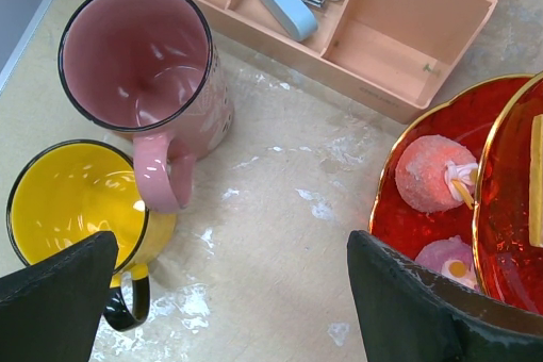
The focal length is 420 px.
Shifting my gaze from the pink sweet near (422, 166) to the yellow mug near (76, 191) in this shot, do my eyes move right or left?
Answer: left
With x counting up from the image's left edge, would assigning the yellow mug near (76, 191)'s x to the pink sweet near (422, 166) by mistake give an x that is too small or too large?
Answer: too small
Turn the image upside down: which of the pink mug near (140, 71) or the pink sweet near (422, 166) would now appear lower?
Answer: the pink mug
